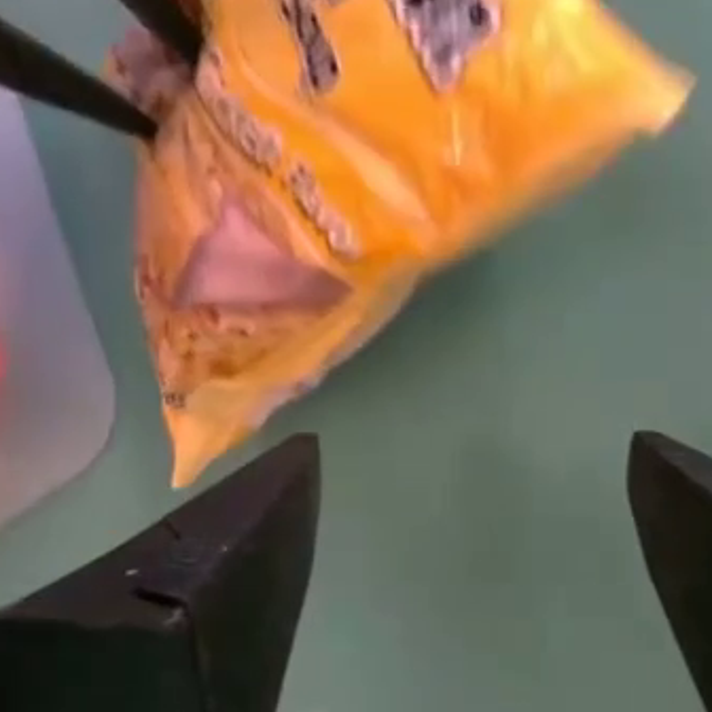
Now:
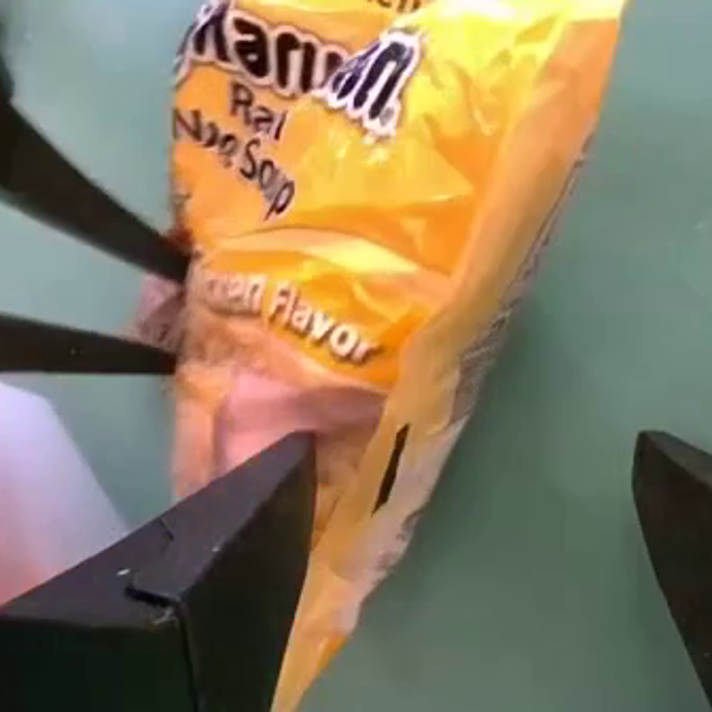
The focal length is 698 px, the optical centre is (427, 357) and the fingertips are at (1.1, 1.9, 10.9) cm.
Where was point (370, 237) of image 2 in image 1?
[394, 166]
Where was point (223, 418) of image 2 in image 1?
[205, 248]
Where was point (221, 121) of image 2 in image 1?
out of view
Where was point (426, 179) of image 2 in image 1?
[461, 147]
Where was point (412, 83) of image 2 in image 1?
[479, 58]
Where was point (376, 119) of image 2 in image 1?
[435, 68]
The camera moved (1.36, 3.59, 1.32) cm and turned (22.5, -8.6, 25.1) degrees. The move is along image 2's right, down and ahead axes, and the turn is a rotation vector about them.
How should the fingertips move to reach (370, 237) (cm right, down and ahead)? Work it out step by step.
Match in image 1: (394, 166)
Lens distortion: small
Corrected for the turn = (394, 166) rotated by (-22.5, 8.6, -25.1) degrees = (480, 446)
Shift in y = 446 - 237 = 209 px
Pixels from centre = 446 - 357 = 89 px
Depth = (focal length × move down - pixels from centre × move ahead) / shift = (698 × 3.59 - 89 × 1.32) / 209 = (2505.82 - 117.48) / 209 = 2388.34 / 209 = 11.4 cm
Right of the camera = (x - centre x) × depth / focal length = (370 - 427) × 11.4 / 698 = -0.9 cm
Down from the camera = (y - centre y) × depth / focal length = (237 - 357) × 11.4 / 698 = -2.0 cm
From the fingertips = (right, down, depth) - fingertips = (-0.9, -2.0, 11.4) - (1.1, 1.9, 10.9) = (-2.0, -3.9, 0.5) cm
If I closed now, would that point be between the fingertips? no
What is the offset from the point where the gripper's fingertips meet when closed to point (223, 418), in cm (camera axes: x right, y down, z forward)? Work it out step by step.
Match in image 1: (205, 248)
Lens distortion: small
Corrected for the turn = (205, 248) rotated by (-22.5, 8.6, -25.1) degrees = (343, 600)
Shift in y = 600 - 418 = 182 px
Pixels from centre = 600 - 357 = 243 px
Depth = (focal length × move down - pixels from centre × move ahead) / shift = (698 × 3.59 - 243 × 1.32) / 182 = (2505.82 - 320.76) / 182 = 2185.06 / 182 = 12.0 cm
Right of the camera = (x - centre x) × depth / focal length = (223 - 427) × 12.0 / 698 = -3.5 cm
Down from the camera = (y - centre y) × depth / focal length = (418 - 357) × 12.0 / 698 = 1.0 cm
From the fingertips = (right, down, depth) - fingertips = (-3.5, 1.0, 12.0) - (1.1, 1.9, 10.9) = (-4.6, -0.9, 1.1) cm
If I closed now, would that point be between the fingertips? maybe
